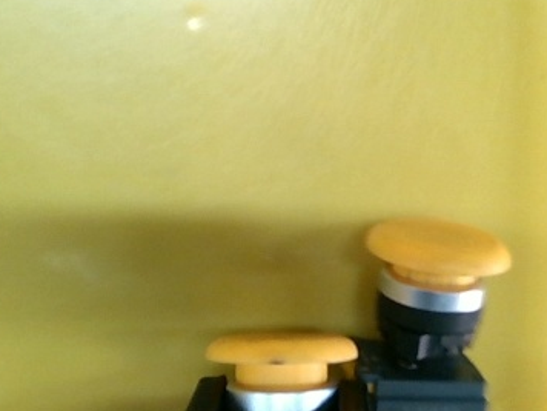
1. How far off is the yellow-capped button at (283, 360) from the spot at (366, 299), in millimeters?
Close to 54mm.
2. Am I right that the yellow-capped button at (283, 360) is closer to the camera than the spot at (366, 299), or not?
yes
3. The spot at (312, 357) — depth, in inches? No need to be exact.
Roughly 6in from the viewpoint.
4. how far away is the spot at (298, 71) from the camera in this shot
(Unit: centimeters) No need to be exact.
I'd estimate 19cm.
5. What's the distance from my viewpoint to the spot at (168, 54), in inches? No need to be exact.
That's 7in.
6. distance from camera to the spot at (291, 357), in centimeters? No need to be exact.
Roughly 14cm from the viewpoint.
